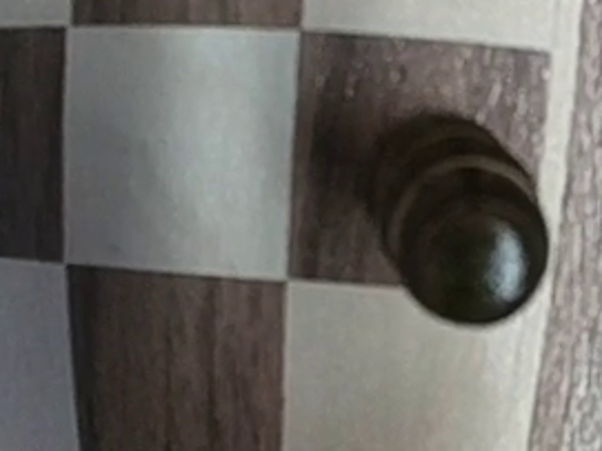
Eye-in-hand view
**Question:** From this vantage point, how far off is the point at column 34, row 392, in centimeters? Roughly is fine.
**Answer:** 10 centimeters from the camera.

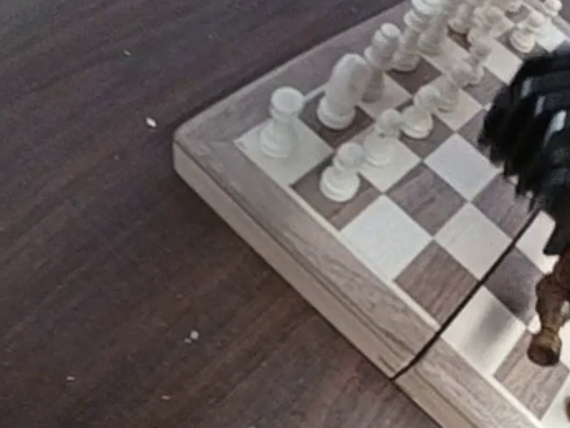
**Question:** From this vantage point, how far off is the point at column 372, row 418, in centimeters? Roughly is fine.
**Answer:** 22 centimeters from the camera.

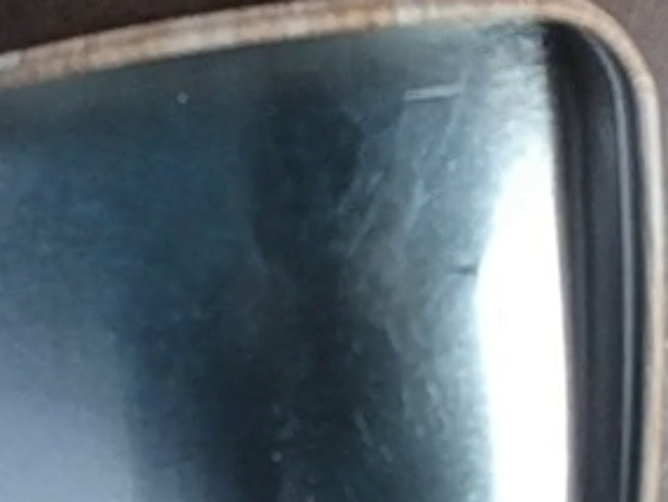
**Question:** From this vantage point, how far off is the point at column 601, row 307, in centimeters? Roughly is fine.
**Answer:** 9 centimeters from the camera.

